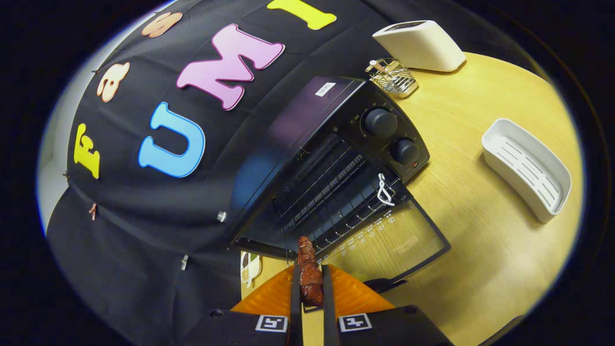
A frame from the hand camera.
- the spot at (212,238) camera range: 80.7 centimetres
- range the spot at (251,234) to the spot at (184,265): 82.7 centimetres
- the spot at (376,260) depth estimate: 26.1 centimetres
